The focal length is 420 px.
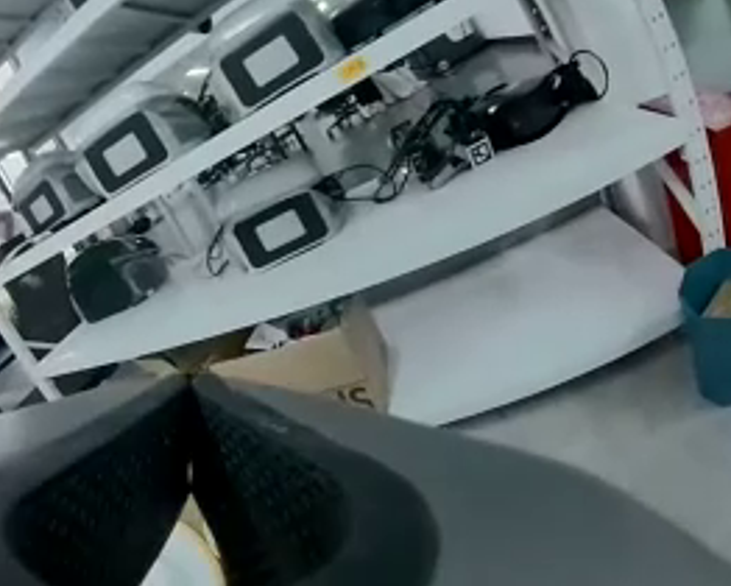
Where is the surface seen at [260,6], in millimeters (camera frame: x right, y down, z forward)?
(-200, -652, 813)

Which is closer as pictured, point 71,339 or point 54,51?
point 54,51

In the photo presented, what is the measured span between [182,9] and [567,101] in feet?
3.762

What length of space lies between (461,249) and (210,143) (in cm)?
56.6

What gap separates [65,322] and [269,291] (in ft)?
3.646

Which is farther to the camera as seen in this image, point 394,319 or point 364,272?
point 394,319

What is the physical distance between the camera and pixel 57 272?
4.970ft

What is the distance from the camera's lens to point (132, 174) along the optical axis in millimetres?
934

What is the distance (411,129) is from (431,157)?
5.67 inches

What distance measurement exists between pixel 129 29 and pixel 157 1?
0.146m

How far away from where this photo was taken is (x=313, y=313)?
1.319 metres

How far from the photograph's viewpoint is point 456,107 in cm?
111.6

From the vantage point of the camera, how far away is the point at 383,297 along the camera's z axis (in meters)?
1.648

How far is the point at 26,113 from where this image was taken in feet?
3.147

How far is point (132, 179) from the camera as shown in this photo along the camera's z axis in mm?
942

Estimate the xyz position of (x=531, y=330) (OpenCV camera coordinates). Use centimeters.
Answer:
(44.6, 10.9, 122.6)

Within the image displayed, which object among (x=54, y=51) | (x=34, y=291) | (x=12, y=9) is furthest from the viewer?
(x=34, y=291)

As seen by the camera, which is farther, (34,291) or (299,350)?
(34,291)

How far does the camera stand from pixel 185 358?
4.064ft

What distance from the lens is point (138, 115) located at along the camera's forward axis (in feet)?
2.795

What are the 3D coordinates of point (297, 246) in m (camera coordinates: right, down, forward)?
(-0.179, -0.120, 1.146)

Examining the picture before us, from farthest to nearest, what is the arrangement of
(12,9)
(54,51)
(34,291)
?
(34,291)
(12,9)
(54,51)

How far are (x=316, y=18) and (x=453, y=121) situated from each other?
0.438 metres
